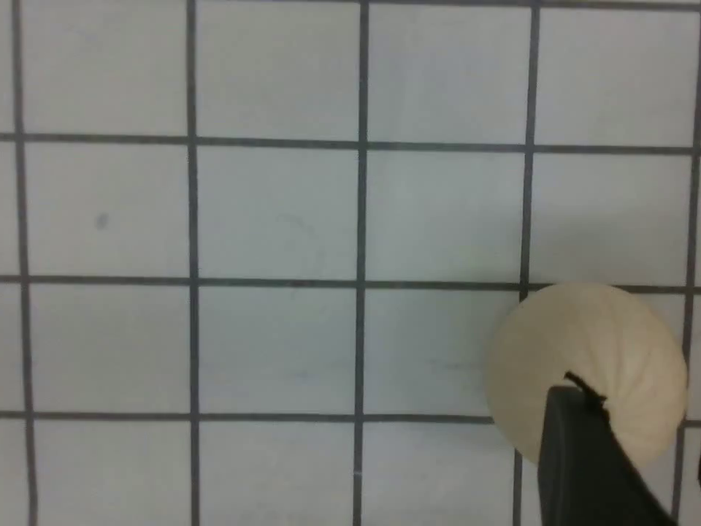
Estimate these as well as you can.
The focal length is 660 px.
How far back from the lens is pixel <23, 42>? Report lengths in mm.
about 201 millimetres
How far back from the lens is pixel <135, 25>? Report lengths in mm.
about 200 millimetres
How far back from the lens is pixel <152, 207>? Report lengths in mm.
about 203 millimetres
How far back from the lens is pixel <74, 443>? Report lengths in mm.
about 208 millimetres
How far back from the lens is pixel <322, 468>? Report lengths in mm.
about 206 millimetres
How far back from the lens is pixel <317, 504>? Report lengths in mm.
about 207 millimetres
